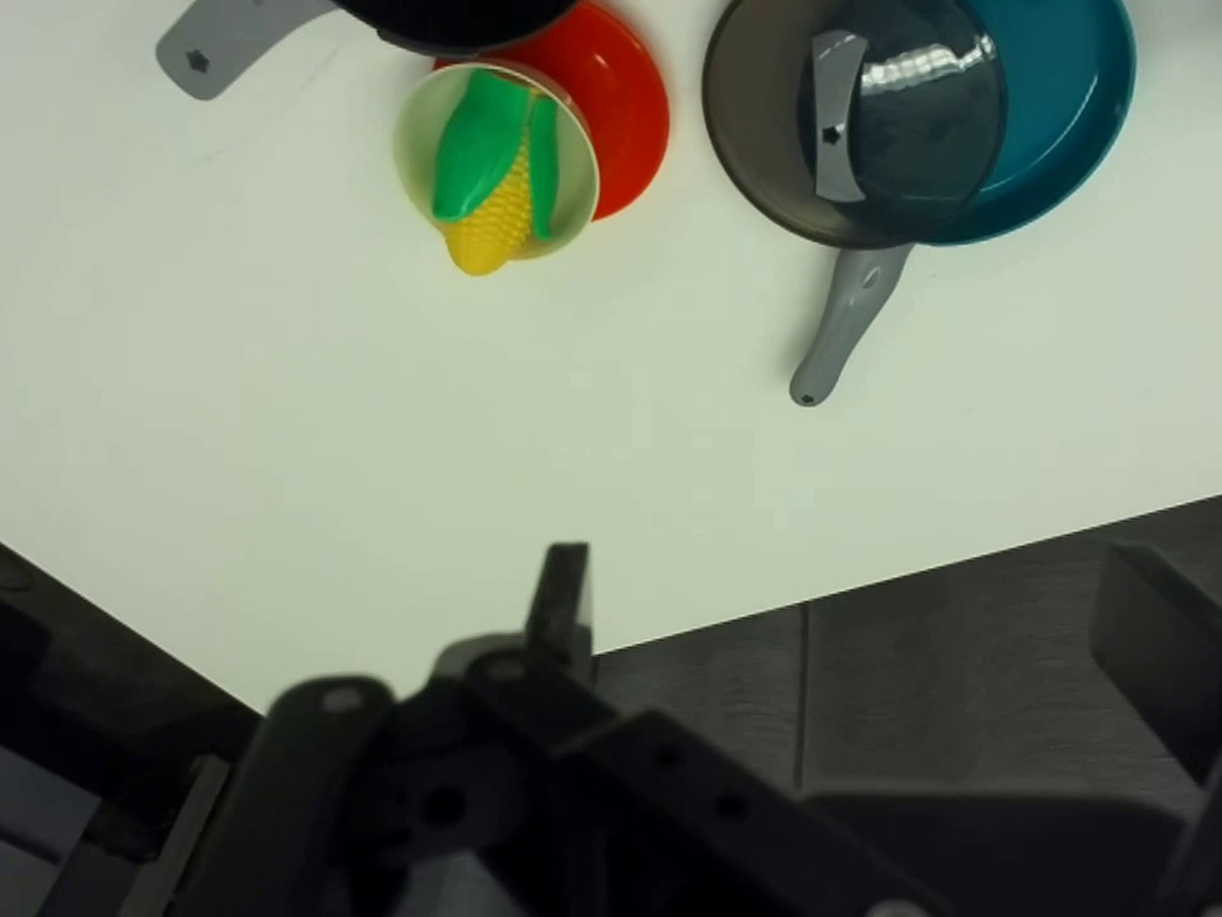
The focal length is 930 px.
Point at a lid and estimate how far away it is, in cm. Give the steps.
Position in the image: (852, 84)
Edges: (708, 124), (1002, 124)
Apparent size = 1002 − 708 = 294 px
Physical size ≈ 10.9 cm
Depth = focal length × physical size / apparent size = 930 × 10.9 / 294 = 34.5 cm
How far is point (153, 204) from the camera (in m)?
0.434
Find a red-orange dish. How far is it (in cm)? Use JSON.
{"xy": [586, 52], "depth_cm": 35.0}
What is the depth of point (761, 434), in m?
0.482
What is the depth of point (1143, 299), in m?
0.407
